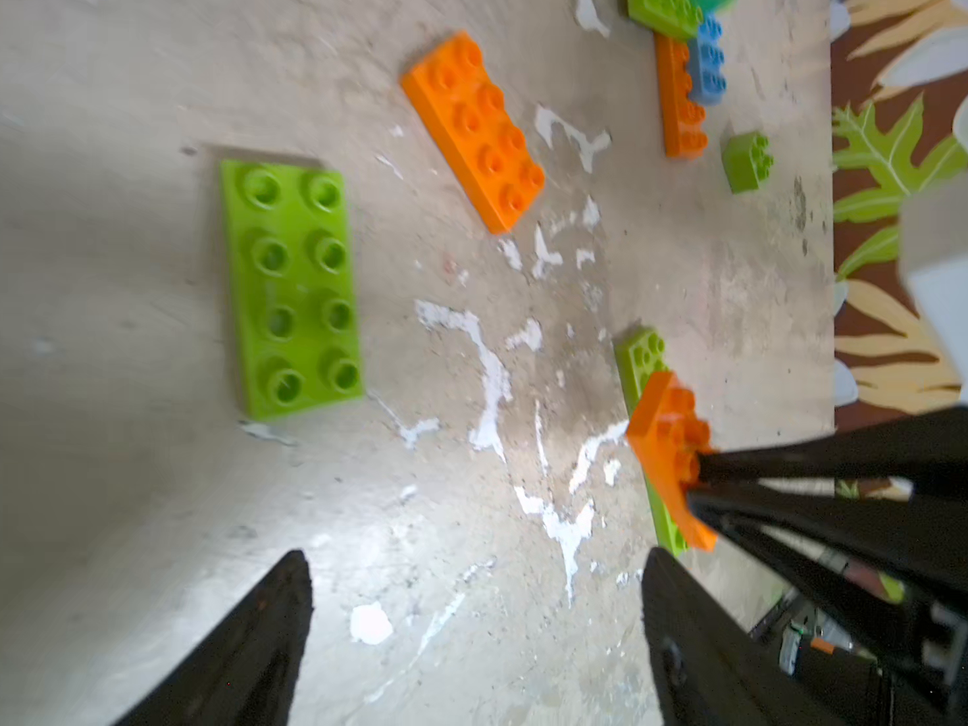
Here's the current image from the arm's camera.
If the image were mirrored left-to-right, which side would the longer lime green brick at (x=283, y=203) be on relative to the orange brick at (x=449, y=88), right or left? Right
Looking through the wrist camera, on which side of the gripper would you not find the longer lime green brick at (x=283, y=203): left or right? Right
